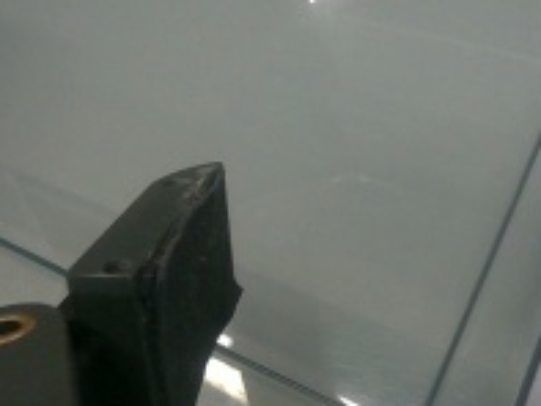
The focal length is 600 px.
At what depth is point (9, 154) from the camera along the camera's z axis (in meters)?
0.17

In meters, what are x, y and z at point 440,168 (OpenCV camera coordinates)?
(0.037, -0.007, 0.124)

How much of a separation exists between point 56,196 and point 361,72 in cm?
8.0

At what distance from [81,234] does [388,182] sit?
7.3cm

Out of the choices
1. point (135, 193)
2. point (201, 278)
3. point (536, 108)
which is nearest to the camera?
point (201, 278)

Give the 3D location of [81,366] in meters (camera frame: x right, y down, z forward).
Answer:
(-0.020, 0.018, 0.069)

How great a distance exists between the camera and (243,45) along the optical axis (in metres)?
0.15

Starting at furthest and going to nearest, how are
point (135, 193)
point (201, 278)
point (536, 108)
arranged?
point (135, 193) → point (536, 108) → point (201, 278)

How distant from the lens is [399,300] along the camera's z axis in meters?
0.12

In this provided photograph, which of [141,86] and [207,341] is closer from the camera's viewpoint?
[207,341]

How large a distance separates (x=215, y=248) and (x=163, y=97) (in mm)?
80

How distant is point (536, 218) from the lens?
111 mm

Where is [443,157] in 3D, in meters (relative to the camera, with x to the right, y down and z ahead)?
(0.037, -0.010, 0.125)

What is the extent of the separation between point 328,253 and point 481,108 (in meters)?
0.05

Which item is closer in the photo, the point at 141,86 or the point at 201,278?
the point at 201,278

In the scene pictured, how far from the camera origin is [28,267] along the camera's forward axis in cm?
14.9

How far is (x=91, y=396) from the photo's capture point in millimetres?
70

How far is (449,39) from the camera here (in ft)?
0.44

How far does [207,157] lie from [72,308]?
0.08 meters

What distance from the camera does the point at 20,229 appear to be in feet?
0.51

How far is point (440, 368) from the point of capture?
0.11 metres

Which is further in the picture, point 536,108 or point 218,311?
point 536,108

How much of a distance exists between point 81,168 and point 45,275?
2.9 centimetres
